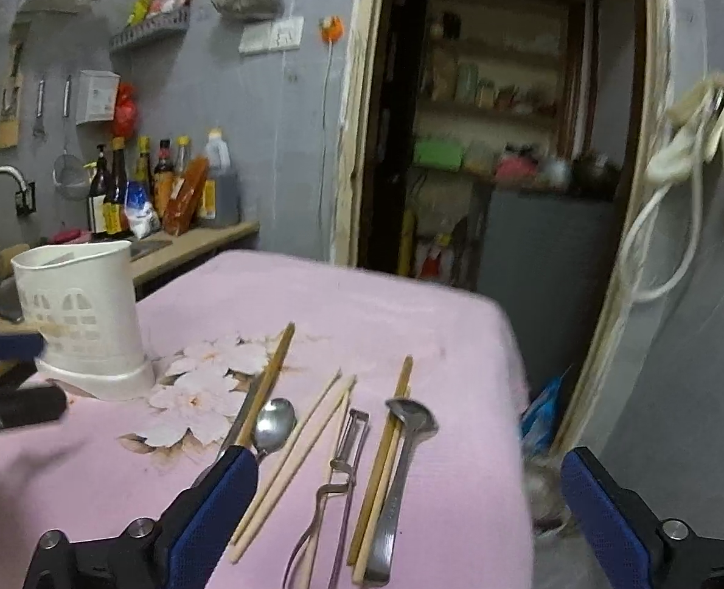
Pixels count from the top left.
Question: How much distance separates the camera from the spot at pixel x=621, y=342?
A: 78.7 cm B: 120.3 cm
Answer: A

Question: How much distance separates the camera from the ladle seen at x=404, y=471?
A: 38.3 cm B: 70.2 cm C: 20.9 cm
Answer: C

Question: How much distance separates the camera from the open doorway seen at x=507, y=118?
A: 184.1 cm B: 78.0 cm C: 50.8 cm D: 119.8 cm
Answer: A

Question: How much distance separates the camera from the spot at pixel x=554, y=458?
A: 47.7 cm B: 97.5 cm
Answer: B

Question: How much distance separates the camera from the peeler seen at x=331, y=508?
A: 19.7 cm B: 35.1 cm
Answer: A

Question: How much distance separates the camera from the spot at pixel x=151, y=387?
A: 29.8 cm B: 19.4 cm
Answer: A

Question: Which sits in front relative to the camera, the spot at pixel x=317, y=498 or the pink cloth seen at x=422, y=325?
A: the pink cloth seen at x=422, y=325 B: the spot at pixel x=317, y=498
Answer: B

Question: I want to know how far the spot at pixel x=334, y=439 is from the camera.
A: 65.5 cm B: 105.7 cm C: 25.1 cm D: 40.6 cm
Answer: C

